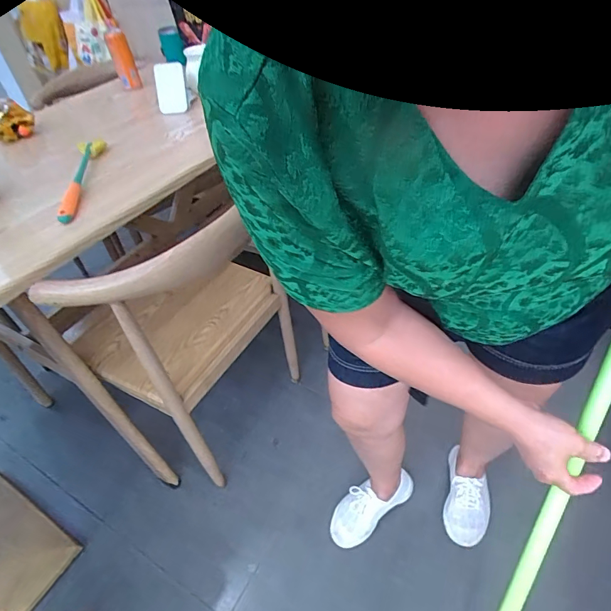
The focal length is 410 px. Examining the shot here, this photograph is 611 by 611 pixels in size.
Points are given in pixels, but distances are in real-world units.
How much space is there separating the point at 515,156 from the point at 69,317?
95.6cm

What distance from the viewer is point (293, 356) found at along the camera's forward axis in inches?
47.07

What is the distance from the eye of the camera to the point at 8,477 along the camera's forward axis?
1.156 meters

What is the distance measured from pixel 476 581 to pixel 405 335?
0.776m

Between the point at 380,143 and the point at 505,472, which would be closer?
the point at 380,143

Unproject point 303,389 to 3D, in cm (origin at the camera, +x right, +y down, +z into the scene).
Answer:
(-0.7, 25.9, 126.6)

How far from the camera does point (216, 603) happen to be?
0.907m

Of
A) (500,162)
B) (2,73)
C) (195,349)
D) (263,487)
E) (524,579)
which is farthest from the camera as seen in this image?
(2,73)

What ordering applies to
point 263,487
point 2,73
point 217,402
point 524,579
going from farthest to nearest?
point 2,73 → point 217,402 → point 263,487 → point 524,579

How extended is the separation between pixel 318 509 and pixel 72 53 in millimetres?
1809

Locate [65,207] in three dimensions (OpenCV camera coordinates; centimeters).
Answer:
(-38.9, -15.9, 66.2)

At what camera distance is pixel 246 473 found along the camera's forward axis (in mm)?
1110

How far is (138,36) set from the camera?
1.424 m

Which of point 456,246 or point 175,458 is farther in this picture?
point 175,458

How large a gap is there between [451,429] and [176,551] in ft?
2.459

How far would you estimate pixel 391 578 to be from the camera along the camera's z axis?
921 mm

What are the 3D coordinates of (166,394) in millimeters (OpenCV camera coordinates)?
(-259, 166, 761)

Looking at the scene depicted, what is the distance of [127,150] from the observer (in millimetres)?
875

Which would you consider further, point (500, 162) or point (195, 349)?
point (195, 349)

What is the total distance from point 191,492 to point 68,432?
501 millimetres

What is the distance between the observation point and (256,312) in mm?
979

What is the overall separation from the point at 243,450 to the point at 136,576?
1.206ft

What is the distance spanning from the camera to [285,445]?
1.171 meters
